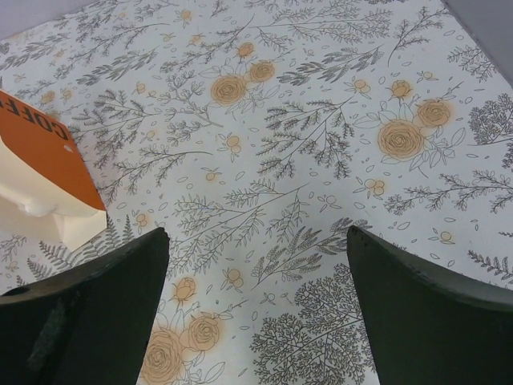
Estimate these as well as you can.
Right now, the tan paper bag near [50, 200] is 21.9 cm from the gripper tips.
